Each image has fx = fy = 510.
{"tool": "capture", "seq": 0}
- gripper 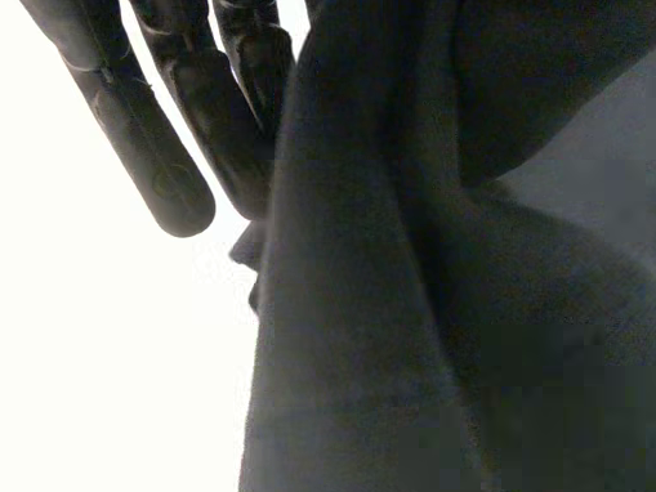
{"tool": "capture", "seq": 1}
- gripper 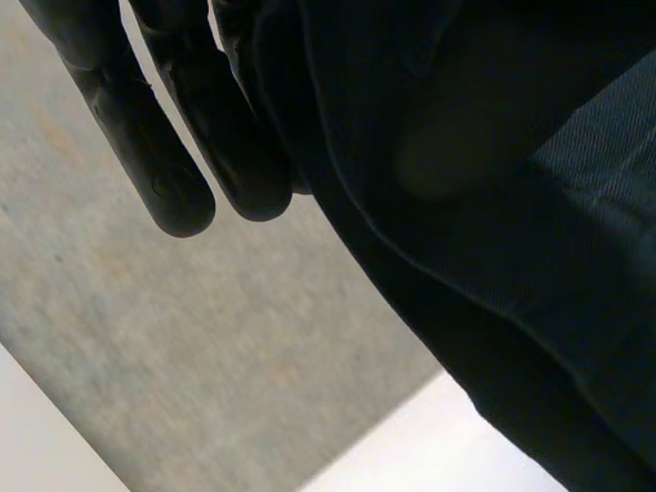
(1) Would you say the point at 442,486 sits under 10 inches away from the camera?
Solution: No
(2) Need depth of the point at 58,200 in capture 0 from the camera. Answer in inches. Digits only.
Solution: 20.5
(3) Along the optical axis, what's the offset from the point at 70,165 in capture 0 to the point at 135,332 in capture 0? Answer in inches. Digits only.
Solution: -7.6
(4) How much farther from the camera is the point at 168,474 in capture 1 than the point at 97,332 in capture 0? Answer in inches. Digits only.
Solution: 13.6
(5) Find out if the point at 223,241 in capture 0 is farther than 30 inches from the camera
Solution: No
